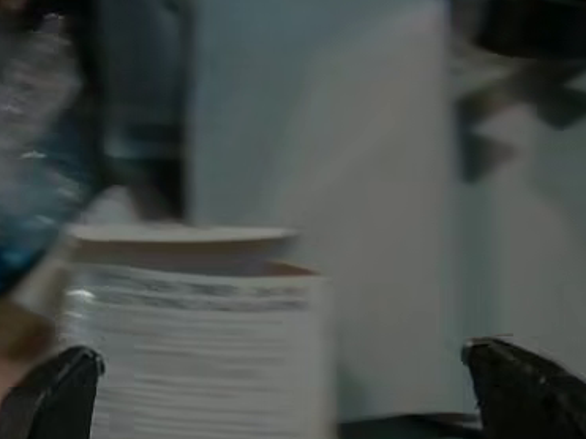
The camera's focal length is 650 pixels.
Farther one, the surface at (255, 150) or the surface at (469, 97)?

surface at (469, 97)

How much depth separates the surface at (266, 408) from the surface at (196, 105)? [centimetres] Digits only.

7.3

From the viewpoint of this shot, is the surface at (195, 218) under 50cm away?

yes

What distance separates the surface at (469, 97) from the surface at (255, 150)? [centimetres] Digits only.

10.5

